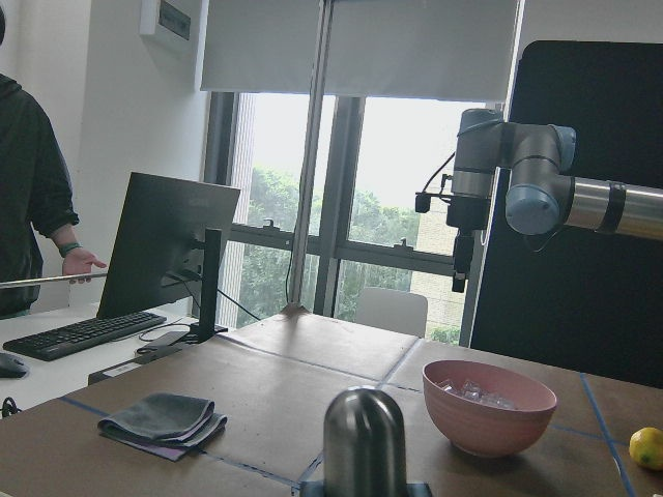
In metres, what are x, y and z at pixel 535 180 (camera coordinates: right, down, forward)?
(0.309, -0.106, 0.731)

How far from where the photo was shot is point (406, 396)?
0.897 metres

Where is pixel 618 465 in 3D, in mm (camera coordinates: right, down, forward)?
(437, 328, 728)

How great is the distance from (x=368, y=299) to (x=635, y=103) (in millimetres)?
1449

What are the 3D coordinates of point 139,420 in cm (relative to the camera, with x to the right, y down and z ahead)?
(-26.2, 23.3, 65.5)

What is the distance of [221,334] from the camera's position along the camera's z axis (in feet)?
3.655

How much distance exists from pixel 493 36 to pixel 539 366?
1735mm

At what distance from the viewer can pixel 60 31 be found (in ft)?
6.830

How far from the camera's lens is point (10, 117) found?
1.359 m

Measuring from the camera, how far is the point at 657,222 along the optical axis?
68.6cm

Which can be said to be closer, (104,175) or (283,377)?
(283,377)

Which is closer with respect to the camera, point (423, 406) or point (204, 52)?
point (423, 406)

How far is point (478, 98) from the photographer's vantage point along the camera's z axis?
2.352 metres

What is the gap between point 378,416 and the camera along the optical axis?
149 millimetres

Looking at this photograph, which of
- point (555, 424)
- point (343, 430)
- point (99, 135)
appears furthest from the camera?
point (99, 135)

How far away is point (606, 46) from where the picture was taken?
6.645 ft

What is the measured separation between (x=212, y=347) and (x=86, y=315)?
0.669 meters

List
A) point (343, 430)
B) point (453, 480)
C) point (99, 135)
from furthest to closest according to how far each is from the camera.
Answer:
point (99, 135) → point (453, 480) → point (343, 430)

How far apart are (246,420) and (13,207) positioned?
1.080m

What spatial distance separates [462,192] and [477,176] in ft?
0.118

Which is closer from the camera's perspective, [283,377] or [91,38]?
[283,377]

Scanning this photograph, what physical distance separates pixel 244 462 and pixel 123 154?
215.4 cm

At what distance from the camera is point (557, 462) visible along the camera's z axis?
2.343ft
